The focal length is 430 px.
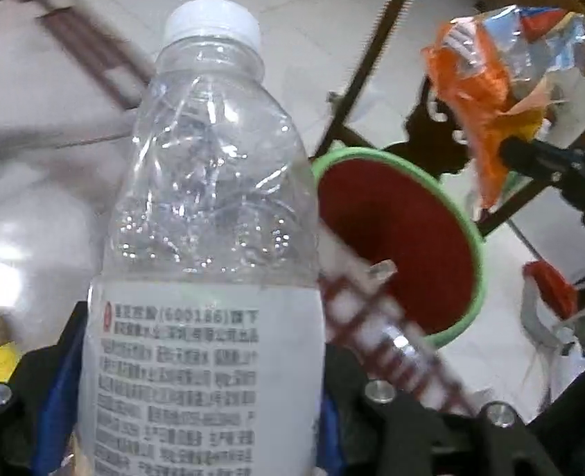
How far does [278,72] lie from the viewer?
156.4cm

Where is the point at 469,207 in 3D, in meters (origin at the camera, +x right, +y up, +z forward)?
(0.666, 0.097, 1.492)

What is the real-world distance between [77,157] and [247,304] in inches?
10.87

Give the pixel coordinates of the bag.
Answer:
[498,87]

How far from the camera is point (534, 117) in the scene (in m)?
0.196

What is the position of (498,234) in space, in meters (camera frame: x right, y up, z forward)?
(0.823, -0.003, 1.555)

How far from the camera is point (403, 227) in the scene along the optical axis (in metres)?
0.574

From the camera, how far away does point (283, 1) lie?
184.6cm

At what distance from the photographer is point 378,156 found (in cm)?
51.5

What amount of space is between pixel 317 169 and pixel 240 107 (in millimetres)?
357

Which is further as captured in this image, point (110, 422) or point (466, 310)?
point (466, 310)

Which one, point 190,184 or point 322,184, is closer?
point 190,184

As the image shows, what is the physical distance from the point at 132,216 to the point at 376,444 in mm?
70

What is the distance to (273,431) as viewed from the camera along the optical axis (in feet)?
0.251

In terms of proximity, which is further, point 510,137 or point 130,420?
point 510,137

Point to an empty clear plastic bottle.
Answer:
(204,295)

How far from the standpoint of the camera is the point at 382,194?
559 mm

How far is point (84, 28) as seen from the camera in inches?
14.27
